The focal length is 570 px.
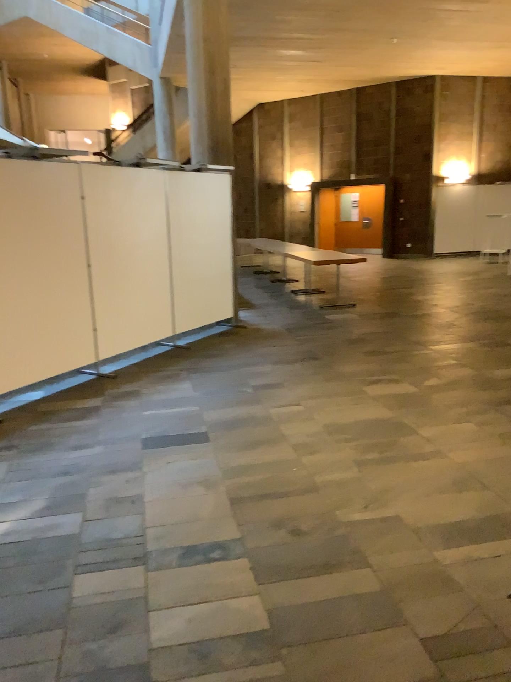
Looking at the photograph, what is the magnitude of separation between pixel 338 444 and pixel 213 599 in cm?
165

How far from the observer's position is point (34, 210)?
453cm

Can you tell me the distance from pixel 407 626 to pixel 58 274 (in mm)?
3816

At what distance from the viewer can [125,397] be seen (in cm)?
470

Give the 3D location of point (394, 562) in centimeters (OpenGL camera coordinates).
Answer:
(62, -101, -252)

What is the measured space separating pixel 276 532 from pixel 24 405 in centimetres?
273

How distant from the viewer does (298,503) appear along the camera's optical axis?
3.04 metres

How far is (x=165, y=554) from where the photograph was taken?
102 inches

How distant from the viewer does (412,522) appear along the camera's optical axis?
2840 mm

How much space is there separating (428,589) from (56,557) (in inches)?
64.6

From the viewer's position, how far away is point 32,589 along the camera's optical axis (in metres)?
2.39

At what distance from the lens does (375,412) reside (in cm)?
423

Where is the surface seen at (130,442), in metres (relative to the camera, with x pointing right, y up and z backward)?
(-0.83, -0.73, -3.83)

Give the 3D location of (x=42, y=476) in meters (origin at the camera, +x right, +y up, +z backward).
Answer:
(-1.26, -0.85, -3.38)

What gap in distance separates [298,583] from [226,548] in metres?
0.41

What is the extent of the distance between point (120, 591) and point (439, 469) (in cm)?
196

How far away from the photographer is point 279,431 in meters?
3.97

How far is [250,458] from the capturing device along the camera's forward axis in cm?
357
